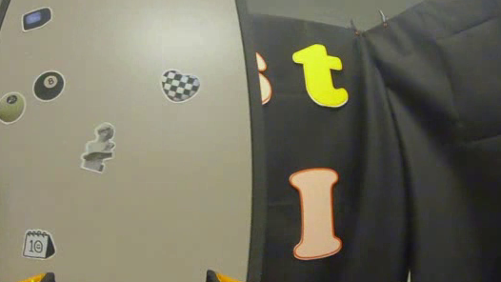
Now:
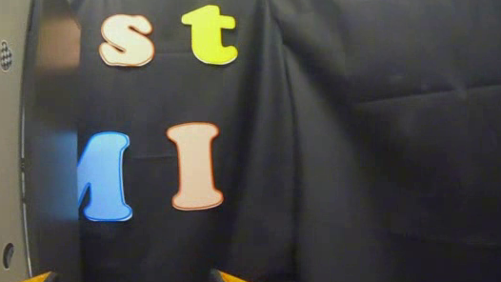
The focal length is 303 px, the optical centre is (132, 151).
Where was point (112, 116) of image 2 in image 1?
hidden
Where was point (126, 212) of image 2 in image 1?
hidden
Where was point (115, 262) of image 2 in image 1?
out of view
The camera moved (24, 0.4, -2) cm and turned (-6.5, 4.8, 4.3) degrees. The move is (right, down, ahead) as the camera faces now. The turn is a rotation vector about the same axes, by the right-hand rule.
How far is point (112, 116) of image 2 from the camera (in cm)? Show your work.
Match in image 1: hidden, so can't triangulate
Depth ~ 84.3 cm
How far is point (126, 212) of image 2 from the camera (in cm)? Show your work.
Match in image 1: hidden, so can't triangulate
Depth ~ 82.0 cm
